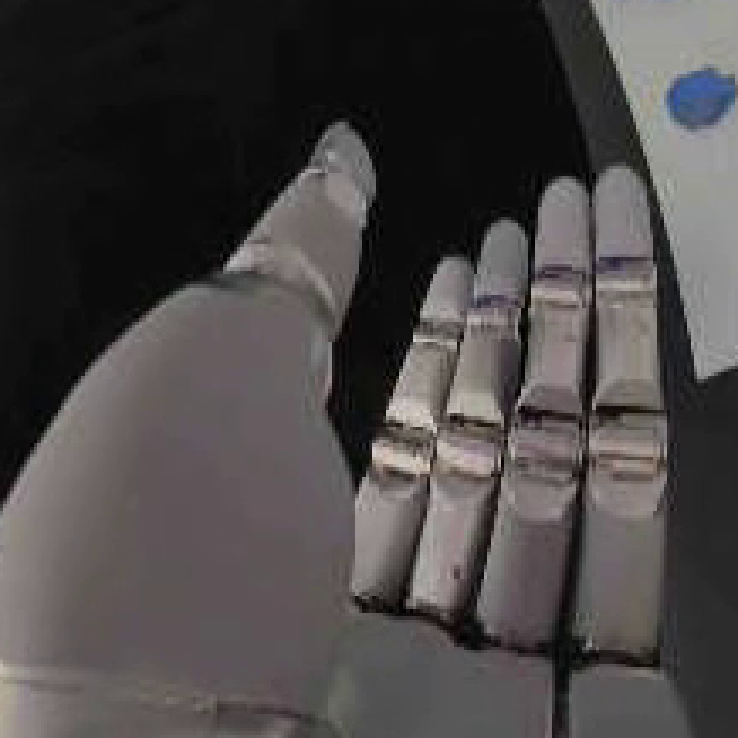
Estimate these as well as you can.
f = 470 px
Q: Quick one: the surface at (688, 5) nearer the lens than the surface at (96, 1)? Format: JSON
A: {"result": true}
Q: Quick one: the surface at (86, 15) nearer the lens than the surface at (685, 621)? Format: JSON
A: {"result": false}
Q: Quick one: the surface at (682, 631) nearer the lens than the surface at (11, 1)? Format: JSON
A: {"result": true}
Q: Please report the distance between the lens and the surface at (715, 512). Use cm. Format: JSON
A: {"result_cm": 18.5}
